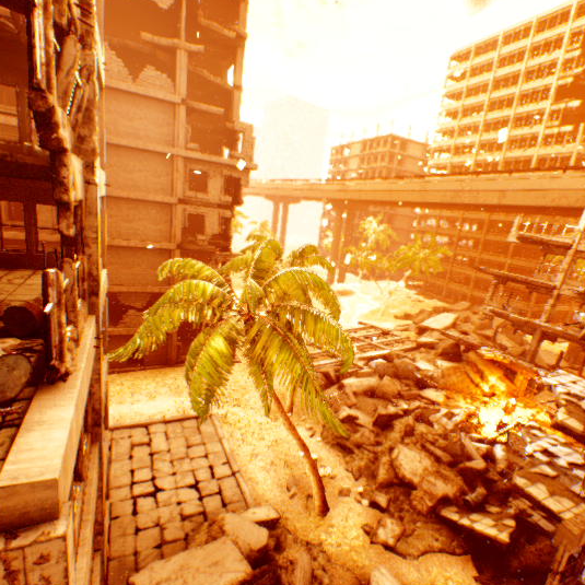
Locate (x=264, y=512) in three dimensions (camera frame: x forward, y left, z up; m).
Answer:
(13.60, 1.09, -8.68)

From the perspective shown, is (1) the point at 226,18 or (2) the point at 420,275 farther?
(2) the point at 420,275

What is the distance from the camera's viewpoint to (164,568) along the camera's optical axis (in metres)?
9.81

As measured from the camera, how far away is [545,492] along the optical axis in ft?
37.2

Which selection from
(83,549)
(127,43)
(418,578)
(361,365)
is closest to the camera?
(83,549)

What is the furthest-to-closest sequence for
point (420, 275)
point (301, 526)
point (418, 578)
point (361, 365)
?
point (420, 275)
point (361, 365)
point (301, 526)
point (418, 578)

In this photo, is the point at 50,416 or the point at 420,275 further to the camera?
the point at 420,275

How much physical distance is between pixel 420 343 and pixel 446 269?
112ft

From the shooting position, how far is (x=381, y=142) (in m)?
76.2

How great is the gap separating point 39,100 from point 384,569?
49.4ft

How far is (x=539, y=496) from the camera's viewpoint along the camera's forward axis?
437 inches

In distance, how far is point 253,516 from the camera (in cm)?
1326

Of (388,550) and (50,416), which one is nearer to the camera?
(50,416)

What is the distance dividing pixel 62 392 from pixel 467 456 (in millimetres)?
18335

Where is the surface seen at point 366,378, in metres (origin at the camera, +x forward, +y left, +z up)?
(25.40, -5.53, -6.40)

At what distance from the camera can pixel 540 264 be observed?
25.9 metres

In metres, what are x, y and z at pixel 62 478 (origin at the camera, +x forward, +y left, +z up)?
(3.35, 2.16, -1.76)

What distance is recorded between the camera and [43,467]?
323 cm

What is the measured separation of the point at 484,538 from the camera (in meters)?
12.4

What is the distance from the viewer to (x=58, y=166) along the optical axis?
4.87m

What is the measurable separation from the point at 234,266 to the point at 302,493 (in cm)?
1315

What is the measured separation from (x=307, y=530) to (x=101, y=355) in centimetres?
1122

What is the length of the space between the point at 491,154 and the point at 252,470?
57.9 m
